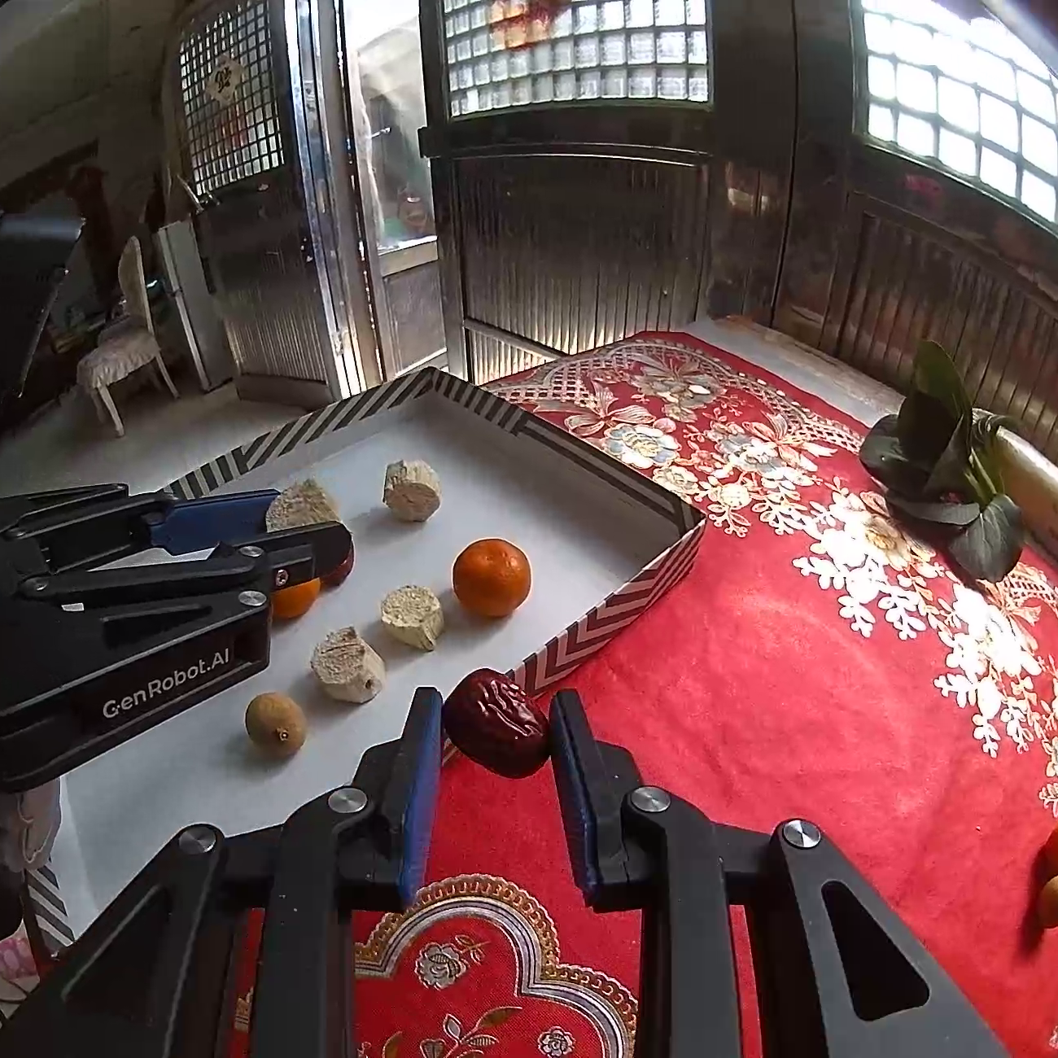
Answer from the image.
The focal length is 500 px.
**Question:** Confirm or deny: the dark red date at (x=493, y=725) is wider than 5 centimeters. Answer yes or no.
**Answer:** no

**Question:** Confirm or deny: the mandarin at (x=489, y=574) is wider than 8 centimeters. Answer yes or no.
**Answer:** no

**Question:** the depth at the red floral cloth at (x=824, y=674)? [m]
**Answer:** 0.191 meters

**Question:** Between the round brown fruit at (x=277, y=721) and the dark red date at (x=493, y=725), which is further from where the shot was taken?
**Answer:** the round brown fruit

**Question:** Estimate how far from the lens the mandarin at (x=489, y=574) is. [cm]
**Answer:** 20.6 centimeters

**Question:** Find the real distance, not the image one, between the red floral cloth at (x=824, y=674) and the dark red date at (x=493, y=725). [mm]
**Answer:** 175 millimeters

